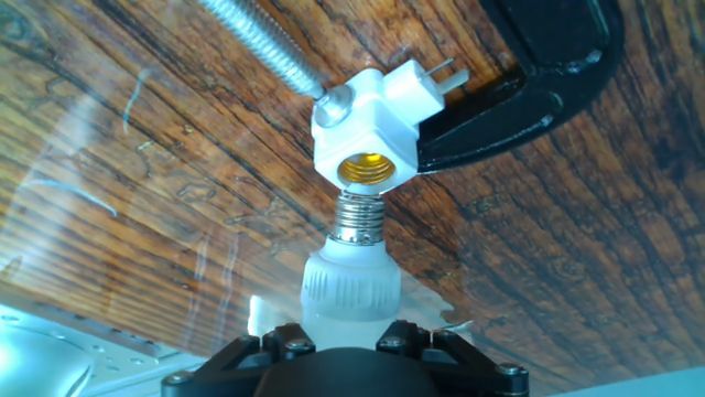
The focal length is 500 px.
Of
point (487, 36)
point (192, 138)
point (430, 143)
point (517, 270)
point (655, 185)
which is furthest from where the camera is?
point (517, 270)

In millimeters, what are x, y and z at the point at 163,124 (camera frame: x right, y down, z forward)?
(-109, -39, 282)

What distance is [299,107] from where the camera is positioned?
271 millimetres

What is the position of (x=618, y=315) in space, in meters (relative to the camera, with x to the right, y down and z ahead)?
(0.253, 0.118, 0.483)

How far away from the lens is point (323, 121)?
248mm

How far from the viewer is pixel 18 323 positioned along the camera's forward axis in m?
0.48

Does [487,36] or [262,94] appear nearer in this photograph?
[487,36]

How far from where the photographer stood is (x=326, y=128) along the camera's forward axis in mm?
248

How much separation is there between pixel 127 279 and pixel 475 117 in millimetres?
333

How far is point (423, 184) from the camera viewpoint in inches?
12.74

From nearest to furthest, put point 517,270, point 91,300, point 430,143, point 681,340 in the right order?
point 430,143 → point 517,270 → point 91,300 → point 681,340

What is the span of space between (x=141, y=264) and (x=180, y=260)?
0.111 ft

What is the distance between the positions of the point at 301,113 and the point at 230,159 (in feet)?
0.20

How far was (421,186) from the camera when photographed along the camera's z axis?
1.068 ft

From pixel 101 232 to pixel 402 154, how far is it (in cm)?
25.4

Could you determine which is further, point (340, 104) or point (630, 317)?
point (630, 317)

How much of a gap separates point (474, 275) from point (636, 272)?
13.3cm

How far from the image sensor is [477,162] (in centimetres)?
28.4

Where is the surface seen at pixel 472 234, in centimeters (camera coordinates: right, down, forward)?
(8.6, 3.0, 37.0)

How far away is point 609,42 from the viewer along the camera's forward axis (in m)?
0.22

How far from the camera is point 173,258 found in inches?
15.77

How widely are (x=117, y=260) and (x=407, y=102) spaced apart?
28.8 cm

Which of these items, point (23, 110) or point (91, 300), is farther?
point (91, 300)
